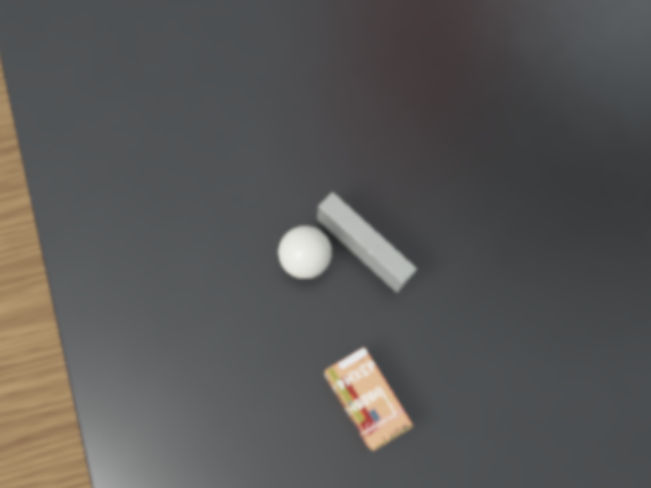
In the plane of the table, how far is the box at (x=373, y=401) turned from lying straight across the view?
59°.
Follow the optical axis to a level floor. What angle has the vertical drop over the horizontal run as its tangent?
74°.
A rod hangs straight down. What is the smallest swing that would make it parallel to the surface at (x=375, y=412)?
90°.
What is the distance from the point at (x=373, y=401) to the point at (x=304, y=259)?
5.0 in.
